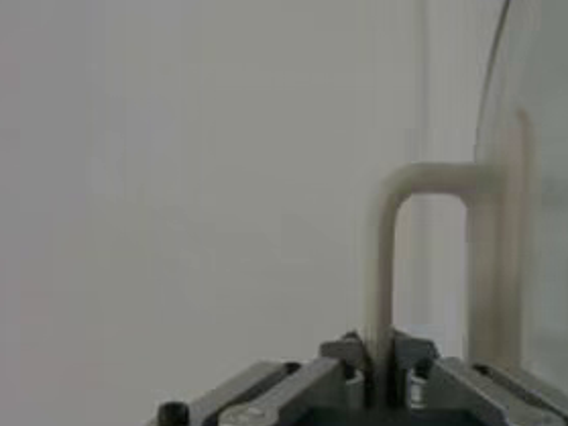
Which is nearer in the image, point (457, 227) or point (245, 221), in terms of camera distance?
point (457, 227)

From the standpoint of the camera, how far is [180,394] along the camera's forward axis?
0.540 metres

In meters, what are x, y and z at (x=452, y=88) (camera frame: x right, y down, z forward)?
(0.117, -0.085, 0.453)

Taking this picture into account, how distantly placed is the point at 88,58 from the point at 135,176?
104 mm

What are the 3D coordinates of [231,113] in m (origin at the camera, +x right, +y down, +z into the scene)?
(-0.042, -0.081, 0.546)

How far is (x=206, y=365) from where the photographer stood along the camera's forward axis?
21.28 inches

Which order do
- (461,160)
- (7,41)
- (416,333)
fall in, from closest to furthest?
(461,160)
(416,333)
(7,41)

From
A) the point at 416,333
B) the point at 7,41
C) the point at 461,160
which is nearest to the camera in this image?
the point at 461,160

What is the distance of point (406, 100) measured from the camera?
53.6 centimetres

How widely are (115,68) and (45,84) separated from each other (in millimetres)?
57

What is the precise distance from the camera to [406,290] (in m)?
0.528

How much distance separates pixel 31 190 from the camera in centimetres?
55.3

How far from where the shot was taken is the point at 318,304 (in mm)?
537

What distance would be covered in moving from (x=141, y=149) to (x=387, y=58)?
0.212m

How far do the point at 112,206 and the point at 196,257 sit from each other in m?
0.078

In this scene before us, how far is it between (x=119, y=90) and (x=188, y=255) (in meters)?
0.144

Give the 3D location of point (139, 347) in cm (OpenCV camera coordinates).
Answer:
(-11.2, 10.5, 54.4)

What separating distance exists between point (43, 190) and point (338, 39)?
0.266m

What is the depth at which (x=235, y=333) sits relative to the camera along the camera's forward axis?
0.540 metres

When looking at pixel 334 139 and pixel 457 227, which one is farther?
pixel 334 139

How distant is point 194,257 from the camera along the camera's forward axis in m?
0.544

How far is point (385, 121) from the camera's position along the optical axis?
0.538m
